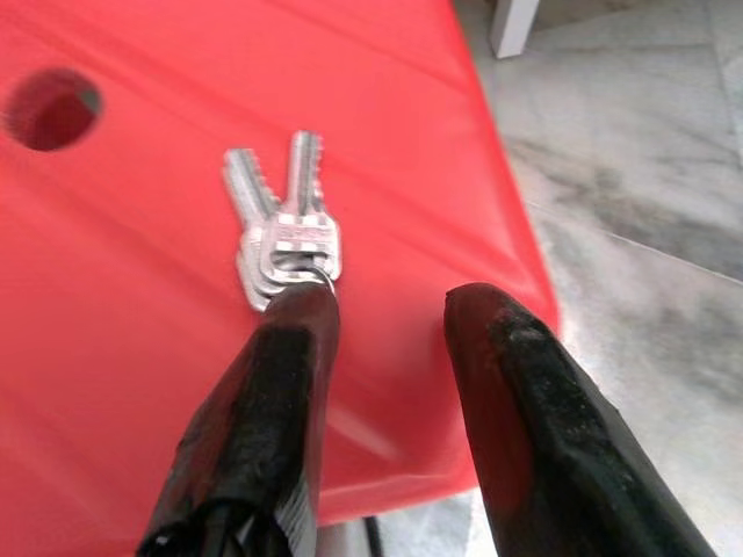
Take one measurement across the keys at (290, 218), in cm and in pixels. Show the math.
True size ≈ 2.3 cm
Endpoints: (243, 229), (327, 211)
Size in pixels = √((327 − 243)² + (229 − 211)²) = 86 px
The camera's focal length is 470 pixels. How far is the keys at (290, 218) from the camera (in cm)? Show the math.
Distance from the camera = focal length × true size / size in pixels = 470 × 2.3 / 86 = 12.6 cm
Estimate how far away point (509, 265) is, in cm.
12.2
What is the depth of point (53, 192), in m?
0.136
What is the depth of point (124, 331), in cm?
11.2
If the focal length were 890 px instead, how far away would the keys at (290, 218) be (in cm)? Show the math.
Distance from the camera = focal length × true size / size in pixels = 890 × 2.3 / 86 = 23.8 cm
